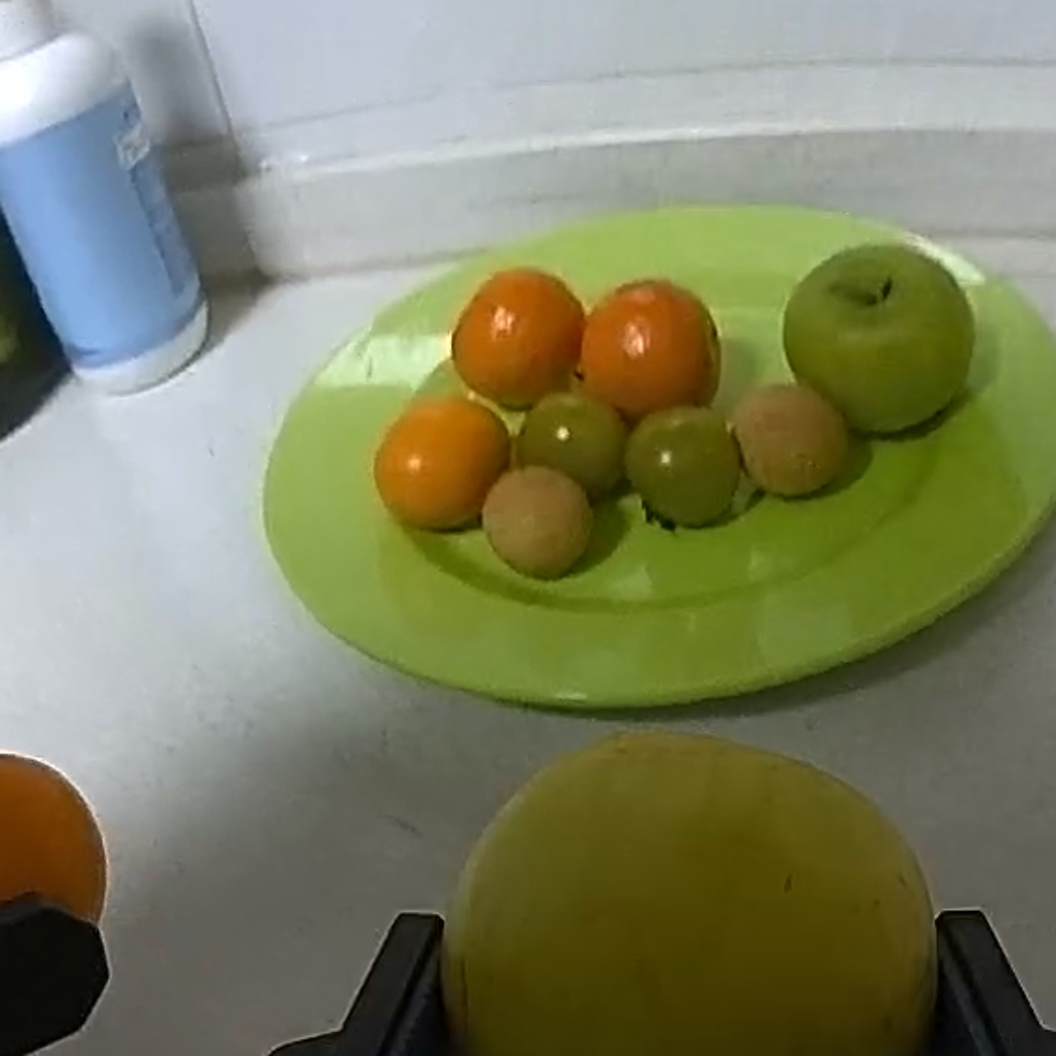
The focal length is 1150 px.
Measuring horizontal pixel position from the image's left edge, is the green apple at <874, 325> farther from that edge than the soap bottle at <55, 116>?
yes
Suppose the green apple stays put and the soap bottle at <55, 116> is blown toward it. Would the soap bottle at <55, 116> drift to the right in the photo?
yes
A gripper starting at the camera moves straight at a fixed speed. Which of the large yellow-green fruit at <687, 941> or the green apple takes less time to reach?
the large yellow-green fruit
If a function returns true when its first argument is farther from the camera, does `check(the green apple, the large yellow-green fruit at <687, 941>)` return true?
yes
